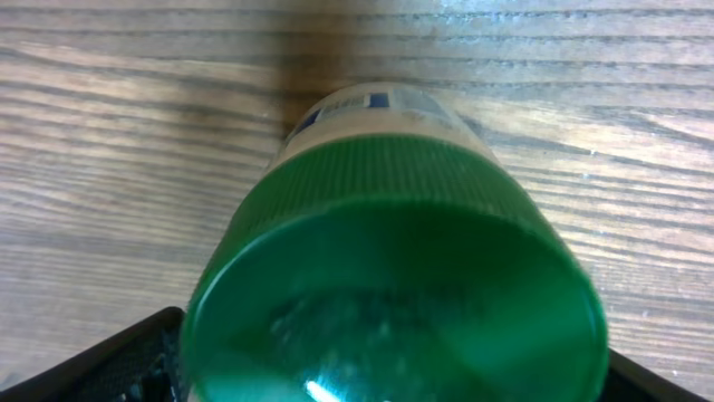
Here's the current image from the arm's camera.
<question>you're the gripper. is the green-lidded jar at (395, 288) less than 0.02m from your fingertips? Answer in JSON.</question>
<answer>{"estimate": false}</answer>
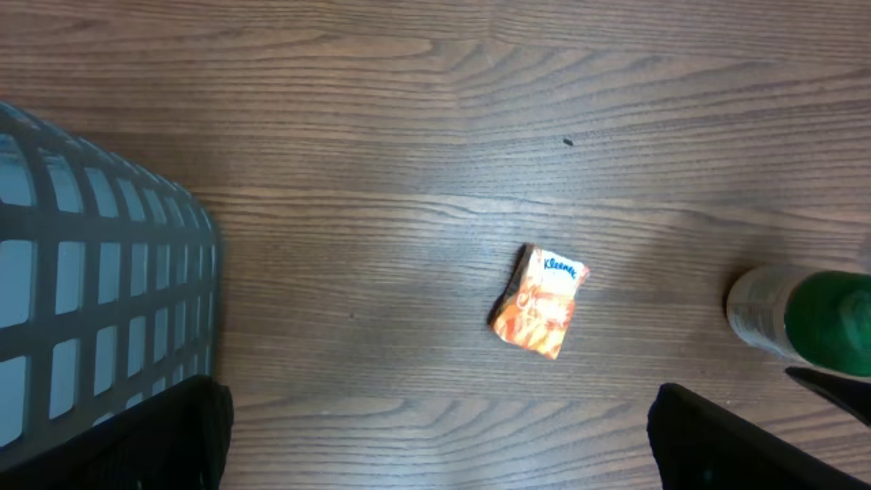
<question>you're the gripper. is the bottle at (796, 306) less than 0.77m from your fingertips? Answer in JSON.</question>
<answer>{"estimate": true}</answer>
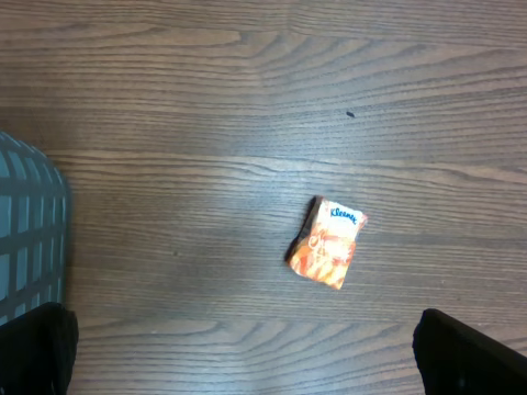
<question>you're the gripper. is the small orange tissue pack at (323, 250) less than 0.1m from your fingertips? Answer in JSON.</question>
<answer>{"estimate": false}</answer>
